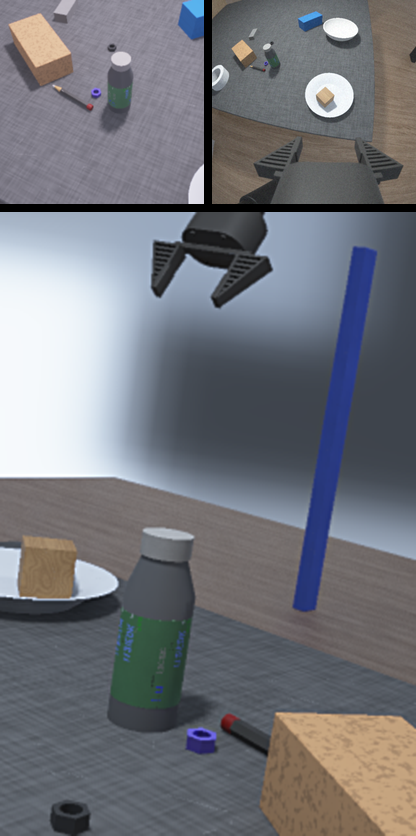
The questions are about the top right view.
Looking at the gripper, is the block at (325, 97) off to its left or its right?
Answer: I'm going with left.
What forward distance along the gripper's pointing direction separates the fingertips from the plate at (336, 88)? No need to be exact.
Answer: Approximately 328 mm.
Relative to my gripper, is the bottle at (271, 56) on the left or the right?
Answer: Easy: left.
